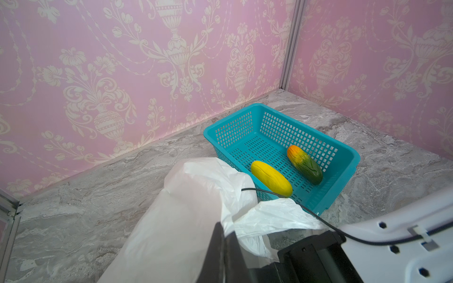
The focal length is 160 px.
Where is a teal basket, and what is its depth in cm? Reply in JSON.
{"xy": [253, 135], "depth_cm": 61.9}
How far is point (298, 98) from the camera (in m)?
0.833
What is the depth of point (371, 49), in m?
0.599
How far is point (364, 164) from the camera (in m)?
0.503
